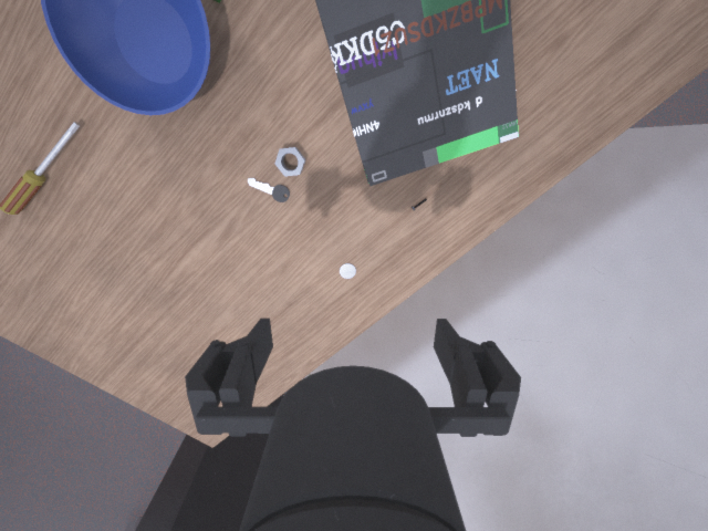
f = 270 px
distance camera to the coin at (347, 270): 33 cm
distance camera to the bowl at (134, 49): 24 cm
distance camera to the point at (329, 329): 37 cm
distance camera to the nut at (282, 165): 27 cm
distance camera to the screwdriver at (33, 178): 27 cm
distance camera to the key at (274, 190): 29 cm
